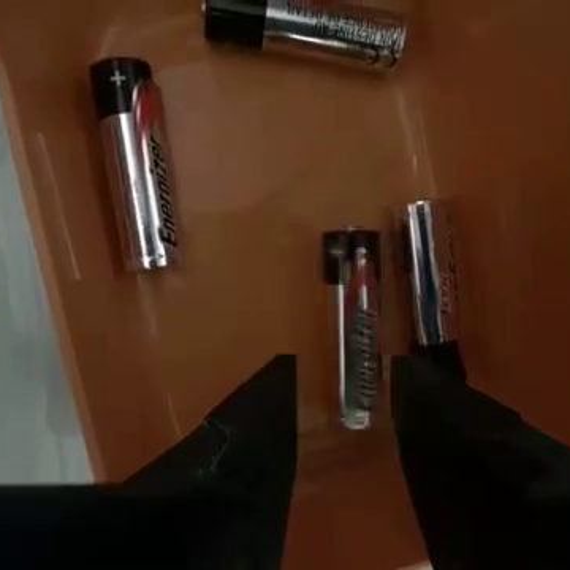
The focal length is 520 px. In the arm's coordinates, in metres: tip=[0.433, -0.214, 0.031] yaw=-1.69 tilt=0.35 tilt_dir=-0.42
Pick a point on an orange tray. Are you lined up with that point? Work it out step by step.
Orange tray: pixel (526, 189)
Spot straight below the gripper: (324, 360)
Gap right in the picture ~ 0.039 m
Gap up in the picture ~ 0.040 m
Picture right, in the arm's axes = (cos(yaw), sin(yaw)) = (cos(-1.69), sin(-1.69)) = (-0.119, -0.993)
Picture up, in the arm's axes = (-sin(yaw), cos(yaw)) = (0.993, -0.119)
Move = gap right * picture right + gap up * picture up = 0.039 * (-0.119, -0.993) + 0.040 * (0.993, -0.119) = (0.035, -0.043) m
New position = tip + move = (0.433, -0.214) + (0.035, -0.043) = (0.468, -0.257) m
Distance to move = sqrt(0.035**2 + (-0.043)**2) = 0.055 m
Lined up (within 0.02 m)? 0.055 >= 0.02, so no
